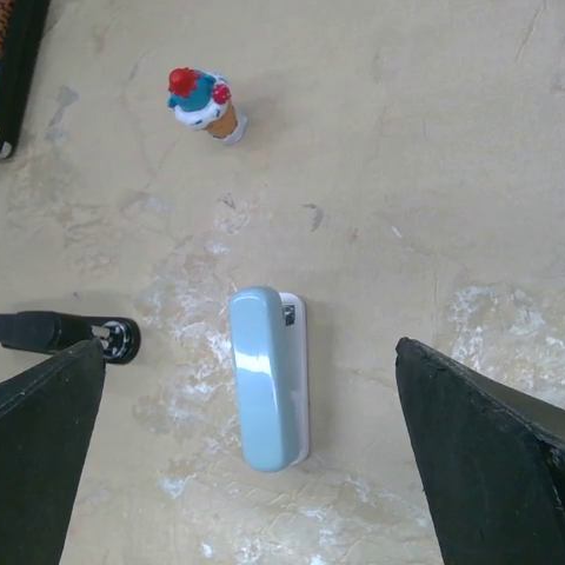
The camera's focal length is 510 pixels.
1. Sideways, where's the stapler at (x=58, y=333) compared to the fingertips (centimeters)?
12.6 cm to the left
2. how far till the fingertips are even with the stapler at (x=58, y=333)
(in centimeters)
about 13.0 cm
